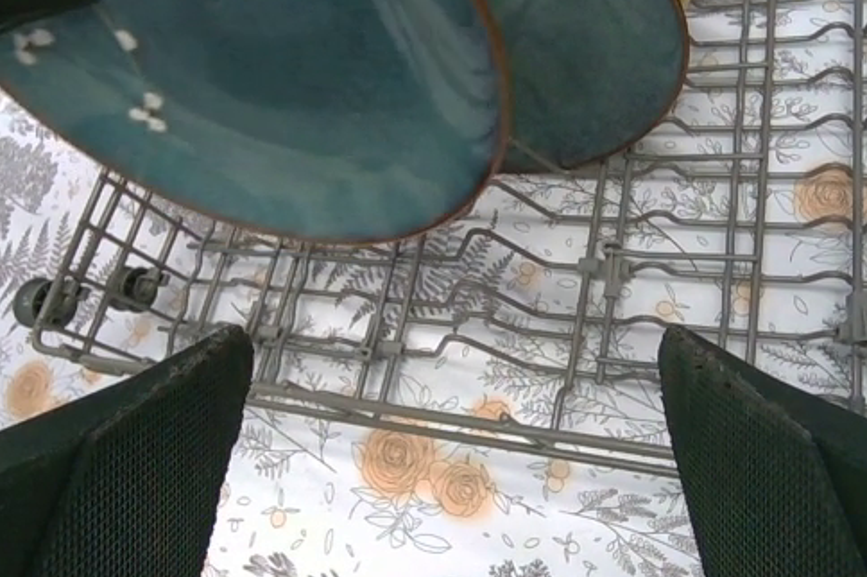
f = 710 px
The sideways correction needed to align the end effector with the plate at pixel (584, 0) is 0.052 meters right.
Only counting the approach direction, the plate at pixel (584, 0) is forward of the fingertip plane by 0.180 meters.
